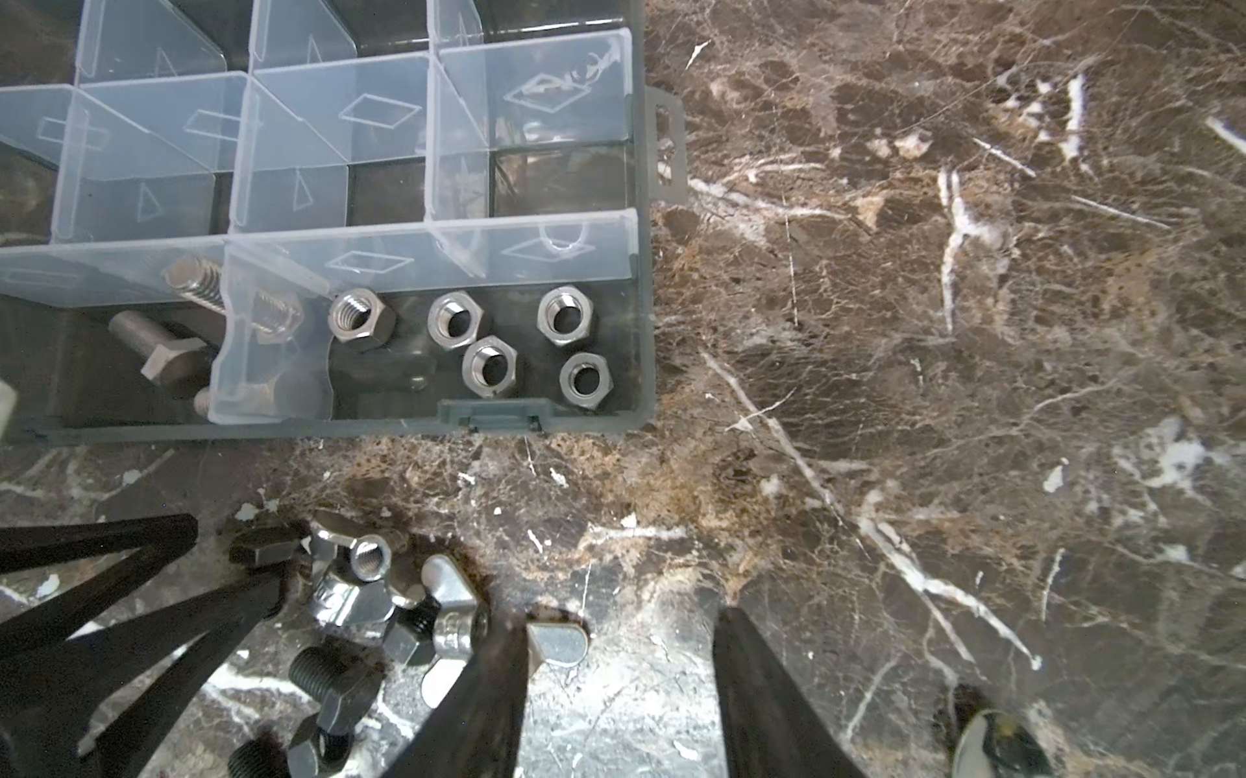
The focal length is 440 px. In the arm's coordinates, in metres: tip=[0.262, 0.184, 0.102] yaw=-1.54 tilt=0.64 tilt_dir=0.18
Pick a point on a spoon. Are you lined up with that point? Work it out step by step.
Spoon: pixel (998, 741)
Where the gripper would land if lowered vertically: (642, 549)
Offset right in the image ≈ 0.123 m
Offset up in the image ≈ -0.056 m
Image right, in the arm's axes = (cos(yaw), sin(yaw)) = (cos(-1.54), sin(-1.54)) = (0.031, -1.000)
Image up, in the arm's axes = (-sin(yaw), cos(yaw)) = (1.000, 0.031)
Move = offset right × image right + offset up × image up = 0.123 × (0.031, -1.000) + (-0.056) × (1.000, 0.031) = (-0.052, -0.125) m
Target = tip + move = (0.262, 0.184) + (-0.052, -0.125) = (0.210, 0.059) m
Length of the move = √((-0.052)² + (-0.125)²) = 0.135 m
Lined up (within 0.02 m)? 0.135 ≥ 0.02, so no
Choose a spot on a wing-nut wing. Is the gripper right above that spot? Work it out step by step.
Wing-nut wing: pixel (557, 644)
Where the gripper would land if lowered vertically: (642, 549)
Offset right in the image ≈ -0.035 m
Offset up in the image ≈ -0.033 m
Image right, in the arm's axes = (cos(yaw), sin(yaw)) = (cos(-1.54), sin(-1.54)) = (0.031, -1.000)
Image up, in the arm's axes = (-sin(yaw), cos(yaw)) = (1.000, 0.031)
Move = offset right × image right + offset up × image up = -0.035 × (0.031, -1.000) + (-0.033) × (1.000, 0.031) = (-0.034, 0.034) m
Target = tip + move = (0.262, 0.184) + (-0.034, 0.034) = (0.228, 0.218) m
Length of the move = √((-0.034)² + 0.034²) = 0.048 m
Lined up (within 0.02 m)? 0.048 ≥ 0.02, so no
